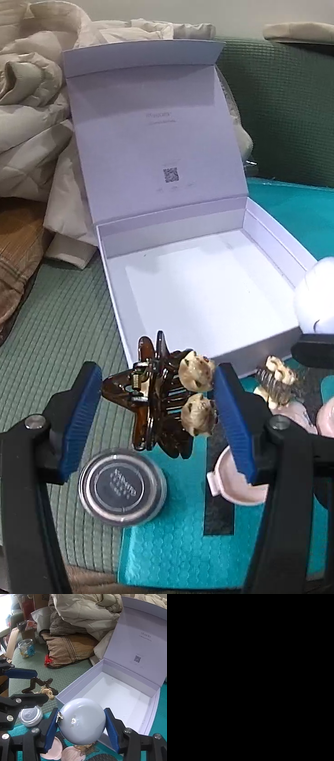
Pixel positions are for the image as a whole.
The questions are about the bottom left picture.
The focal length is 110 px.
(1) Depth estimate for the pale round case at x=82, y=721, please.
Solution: I'd estimate 9.3 cm.
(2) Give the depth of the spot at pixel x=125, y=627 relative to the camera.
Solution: Its depth is about 31.1 cm.
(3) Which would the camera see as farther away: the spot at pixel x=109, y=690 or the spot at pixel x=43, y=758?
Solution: The spot at pixel x=109, y=690 is the more distant one.
